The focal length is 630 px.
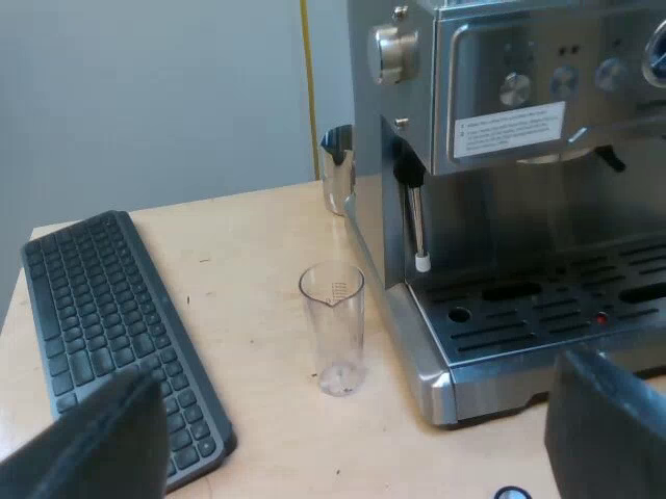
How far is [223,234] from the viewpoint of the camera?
771mm

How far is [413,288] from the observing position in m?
0.574

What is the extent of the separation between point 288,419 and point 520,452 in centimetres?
19.0

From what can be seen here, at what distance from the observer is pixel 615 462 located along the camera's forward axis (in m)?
0.096

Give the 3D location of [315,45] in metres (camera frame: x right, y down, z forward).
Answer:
(-0.048, -0.409, 1.176)

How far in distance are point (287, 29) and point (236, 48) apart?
0.098m

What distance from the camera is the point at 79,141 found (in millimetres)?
1147

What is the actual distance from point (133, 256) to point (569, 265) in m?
0.463

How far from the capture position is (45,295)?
677 millimetres

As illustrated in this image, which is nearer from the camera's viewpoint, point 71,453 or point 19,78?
point 71,453

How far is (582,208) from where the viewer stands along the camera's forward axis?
58.0 cm

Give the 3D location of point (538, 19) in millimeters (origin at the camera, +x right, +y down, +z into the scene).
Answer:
(108, -136, 350)

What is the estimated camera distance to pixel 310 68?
1.193 metres

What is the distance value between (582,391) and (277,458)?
1.421 ft

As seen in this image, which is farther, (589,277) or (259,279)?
(259,279)

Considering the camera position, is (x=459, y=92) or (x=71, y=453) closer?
(x=71, y=453)

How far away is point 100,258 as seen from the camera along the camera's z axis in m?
0.719

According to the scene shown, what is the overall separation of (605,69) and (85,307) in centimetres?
52.7

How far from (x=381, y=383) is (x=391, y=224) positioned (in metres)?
0.142

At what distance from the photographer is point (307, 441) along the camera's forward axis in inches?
20.42

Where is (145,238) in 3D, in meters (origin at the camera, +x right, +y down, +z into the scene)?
(-0.240, -0.033, 0.775)

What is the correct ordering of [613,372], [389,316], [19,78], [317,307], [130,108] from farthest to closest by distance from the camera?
1. [130,108]
2. [19,78]
3. [389,316]
4. [317,307]
5. [613,372]

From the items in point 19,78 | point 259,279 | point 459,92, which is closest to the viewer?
point 459,92
